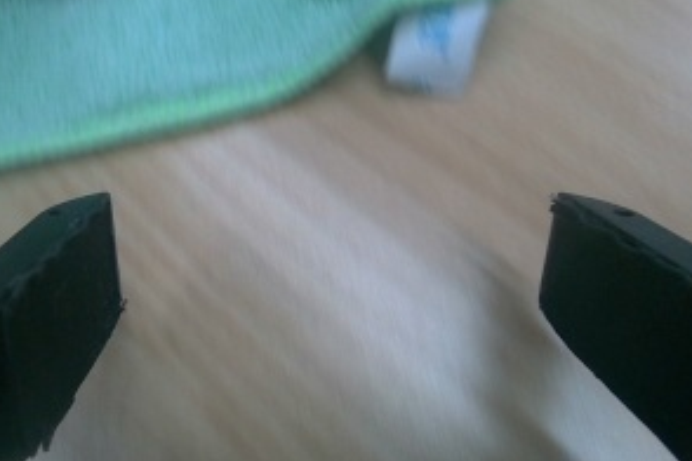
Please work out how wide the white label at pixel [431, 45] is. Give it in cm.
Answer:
Close to 2.2 cm.
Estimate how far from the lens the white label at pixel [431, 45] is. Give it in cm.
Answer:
It's about 13.3 cm away.
